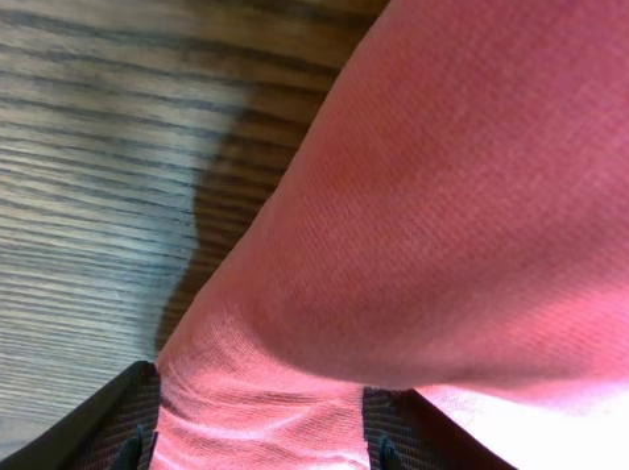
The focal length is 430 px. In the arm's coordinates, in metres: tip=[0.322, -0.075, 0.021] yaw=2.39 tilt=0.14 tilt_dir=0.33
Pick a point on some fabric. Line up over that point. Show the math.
Fabric: pixel (452, 266)
Going straight down, the gripper lands at: (262, 366)
Gap right in the picture ~ 0.035 m
Gap up in the picture ~ 0.033 m
Picture right, in the arm's axes = (cos(yaw), sin(yaw)) = (cos(2.39), sin(2.39)) = (-0.731, 0.683)
Picture up, in the arm's axes = (-sin(yaw), cos(yaw)) = (-0.683, -0.731)
Move = gap right * picture right + gap up * picture up = 0.035 * (-0.731, 0.683) + 0.033 * (-0.683, -0.731) = (-0.048, 0.000) m
Goal = tip + move = (0.322, -0.075) + (-0.048, 0.000) = (0.274, -0.075) m
Distance to move = sqrt((-0.048)**2 + 0.000**2) = 0.048 m
Lined up before the move (within 0.02 m)? 0.048 >= 0.02, so no
